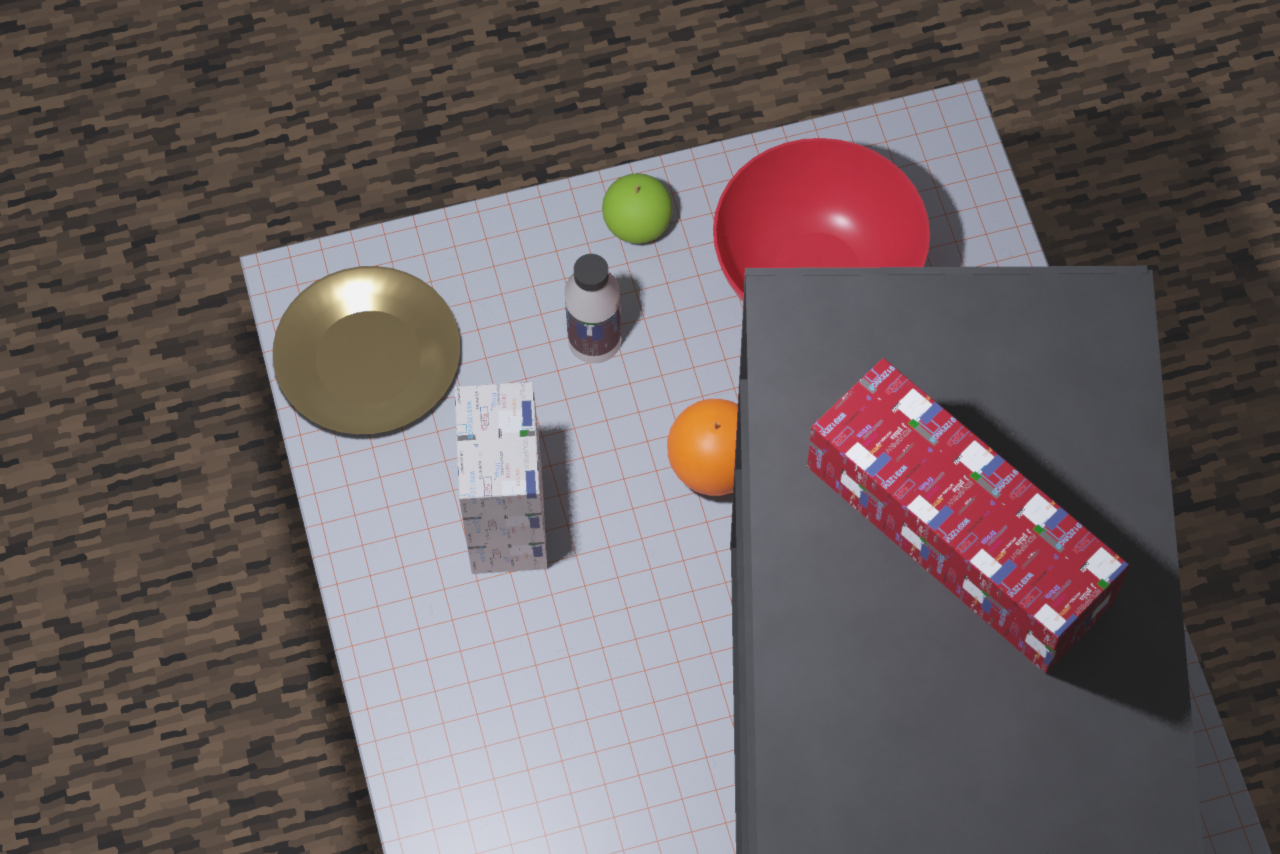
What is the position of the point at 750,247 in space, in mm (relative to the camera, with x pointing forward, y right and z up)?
(2529, 100, 162)

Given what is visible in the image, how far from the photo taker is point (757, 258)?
2.53 meters

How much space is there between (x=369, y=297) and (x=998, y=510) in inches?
34.12

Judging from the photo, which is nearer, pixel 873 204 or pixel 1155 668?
pixel 1155 668

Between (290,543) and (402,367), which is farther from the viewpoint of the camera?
(290,543)

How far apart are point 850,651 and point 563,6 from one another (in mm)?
1703

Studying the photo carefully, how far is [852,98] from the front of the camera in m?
3.34

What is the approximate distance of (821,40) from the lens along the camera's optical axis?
3377mm

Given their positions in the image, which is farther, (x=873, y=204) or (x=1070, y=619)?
(x=873, y=204)

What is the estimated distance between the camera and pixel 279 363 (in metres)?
2.48

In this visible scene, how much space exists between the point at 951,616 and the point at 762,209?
75.8cm

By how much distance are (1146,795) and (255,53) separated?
74.33 inches

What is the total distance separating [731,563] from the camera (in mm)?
2412

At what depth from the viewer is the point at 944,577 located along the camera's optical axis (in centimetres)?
185.2

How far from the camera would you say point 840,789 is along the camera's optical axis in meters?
1.81

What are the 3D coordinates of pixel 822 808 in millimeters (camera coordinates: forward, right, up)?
(1801, 117, -245)

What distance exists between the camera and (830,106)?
10.951ft
